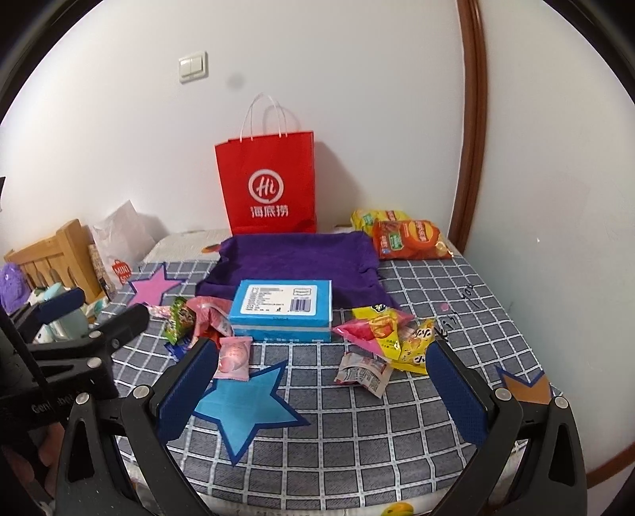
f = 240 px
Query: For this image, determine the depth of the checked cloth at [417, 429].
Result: 23.9cm
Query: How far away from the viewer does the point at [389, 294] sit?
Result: 45.0cm
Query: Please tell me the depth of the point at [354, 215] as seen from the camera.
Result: 65.4cm
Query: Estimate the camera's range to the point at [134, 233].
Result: 58.2cm
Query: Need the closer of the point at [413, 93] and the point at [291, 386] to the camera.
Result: The point at [291, 386]
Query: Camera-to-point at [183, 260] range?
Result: 56.8cm
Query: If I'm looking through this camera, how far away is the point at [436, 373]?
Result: 9.4cm
